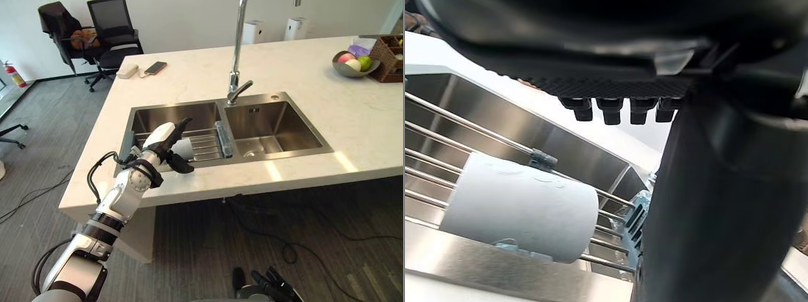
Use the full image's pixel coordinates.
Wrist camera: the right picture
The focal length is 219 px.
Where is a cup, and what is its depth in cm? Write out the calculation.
Pixel: (519, 206)
Edges: (454, 190), (593, 229)
Size in the image = sqrt((593 - 454)^2 + (229 - 190)^2) = 144 px
True size ≈ 10.1 cm
Depth = focal length * true size / size in the image = 219 * 10.1 / 144 = 15.4 cm
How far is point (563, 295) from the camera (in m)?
0.128
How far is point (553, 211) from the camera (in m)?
0.167
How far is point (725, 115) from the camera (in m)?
0.046
